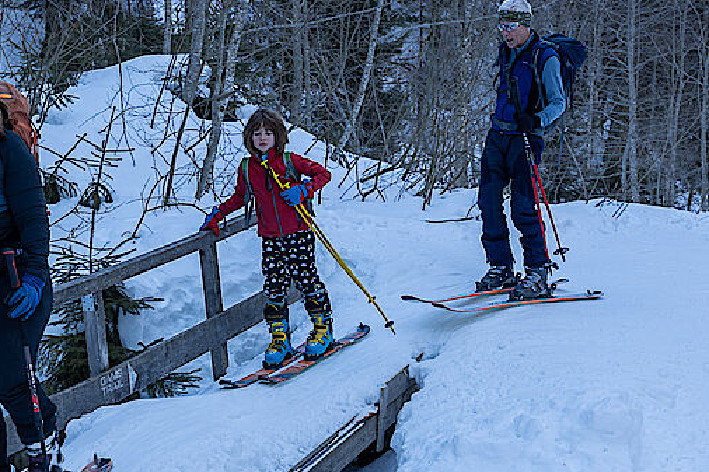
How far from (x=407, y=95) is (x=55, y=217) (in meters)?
9.00

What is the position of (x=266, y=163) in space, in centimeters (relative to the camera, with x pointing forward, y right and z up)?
(758, -62, 50)

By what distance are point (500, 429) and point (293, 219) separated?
2.31 meters

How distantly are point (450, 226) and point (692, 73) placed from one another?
71.8ft

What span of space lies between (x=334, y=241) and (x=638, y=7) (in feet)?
63.7

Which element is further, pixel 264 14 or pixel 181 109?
pixel 264 14

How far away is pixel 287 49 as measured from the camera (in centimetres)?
1865

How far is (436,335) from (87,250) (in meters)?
4.59

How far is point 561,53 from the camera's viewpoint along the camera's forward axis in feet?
26.9

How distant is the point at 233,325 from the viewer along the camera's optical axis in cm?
885

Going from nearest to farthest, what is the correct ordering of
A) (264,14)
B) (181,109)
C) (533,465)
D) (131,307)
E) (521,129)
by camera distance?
(533,465) → (521,129) → (131,307) → (181,109) → (264,14)

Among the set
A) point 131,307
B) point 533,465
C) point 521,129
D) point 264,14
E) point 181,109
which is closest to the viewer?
point 533,465

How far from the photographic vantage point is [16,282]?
453 centimetres

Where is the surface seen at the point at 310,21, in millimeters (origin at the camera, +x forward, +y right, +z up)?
(15678, -661, 3012)

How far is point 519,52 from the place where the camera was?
828 centimetres

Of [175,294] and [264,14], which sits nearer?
[175,294]

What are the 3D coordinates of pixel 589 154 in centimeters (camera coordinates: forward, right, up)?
(2506, 506, 172)

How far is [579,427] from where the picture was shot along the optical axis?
5998 millimetres

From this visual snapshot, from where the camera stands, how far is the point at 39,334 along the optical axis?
192 inches

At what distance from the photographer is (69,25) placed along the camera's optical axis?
1213cm

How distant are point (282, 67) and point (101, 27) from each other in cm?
495

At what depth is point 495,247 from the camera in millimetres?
8569

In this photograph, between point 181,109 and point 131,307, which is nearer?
point 131,307
